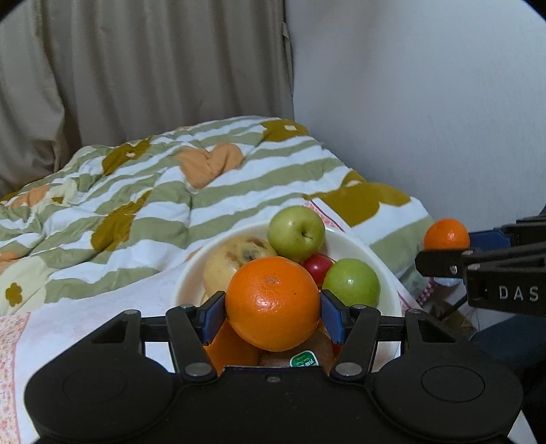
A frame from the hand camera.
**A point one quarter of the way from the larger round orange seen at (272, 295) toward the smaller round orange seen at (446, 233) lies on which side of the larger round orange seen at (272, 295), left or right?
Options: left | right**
right

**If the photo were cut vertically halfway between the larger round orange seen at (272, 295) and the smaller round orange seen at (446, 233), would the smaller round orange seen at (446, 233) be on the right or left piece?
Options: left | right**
right

